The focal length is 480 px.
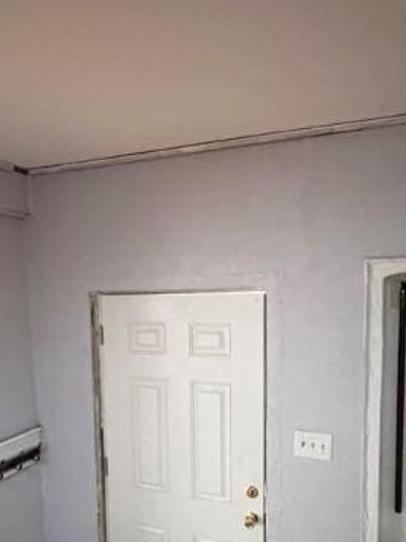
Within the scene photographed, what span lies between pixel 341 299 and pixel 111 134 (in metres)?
1.10

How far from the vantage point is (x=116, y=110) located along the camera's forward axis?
1688mm

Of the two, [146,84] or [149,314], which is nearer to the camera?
[146,84]

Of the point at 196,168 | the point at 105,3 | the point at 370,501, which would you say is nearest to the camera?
the point at 105,3

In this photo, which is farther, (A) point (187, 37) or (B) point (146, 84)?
(B) point (146, 84)

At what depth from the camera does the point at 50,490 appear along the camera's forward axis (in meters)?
2.41

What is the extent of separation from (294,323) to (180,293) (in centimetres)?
54

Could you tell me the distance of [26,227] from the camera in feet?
8.09

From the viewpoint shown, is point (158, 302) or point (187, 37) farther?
point (158, 302)

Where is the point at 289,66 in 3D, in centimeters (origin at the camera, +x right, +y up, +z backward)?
(24, 55, -141)

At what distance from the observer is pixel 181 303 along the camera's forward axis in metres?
2.18

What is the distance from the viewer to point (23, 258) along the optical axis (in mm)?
2458

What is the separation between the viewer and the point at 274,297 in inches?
79.1

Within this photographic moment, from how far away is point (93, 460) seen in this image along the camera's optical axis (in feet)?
7.63

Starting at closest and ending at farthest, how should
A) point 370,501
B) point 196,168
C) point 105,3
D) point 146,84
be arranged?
point 105,3 < point 146,84 < point 370,501 < point 196,168

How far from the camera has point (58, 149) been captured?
6.95ft

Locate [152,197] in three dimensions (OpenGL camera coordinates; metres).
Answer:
(-0.23, 0.31, -2.22)

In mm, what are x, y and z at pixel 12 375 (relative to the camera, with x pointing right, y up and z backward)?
(-955, -537, -2321)

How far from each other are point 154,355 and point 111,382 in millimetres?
286

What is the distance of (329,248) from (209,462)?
3.61 feet

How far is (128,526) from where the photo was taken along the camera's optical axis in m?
2.27

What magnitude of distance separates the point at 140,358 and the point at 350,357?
3.19ft

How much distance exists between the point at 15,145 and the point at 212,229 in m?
0.88
